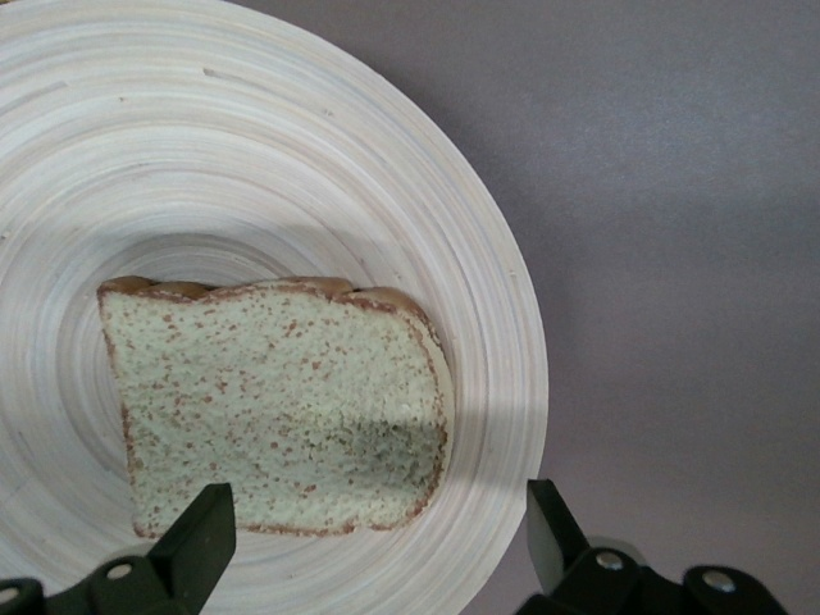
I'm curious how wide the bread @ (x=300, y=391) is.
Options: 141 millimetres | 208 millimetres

141 millimetres

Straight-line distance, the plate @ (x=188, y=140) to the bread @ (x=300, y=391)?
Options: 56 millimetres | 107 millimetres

107 millimetres

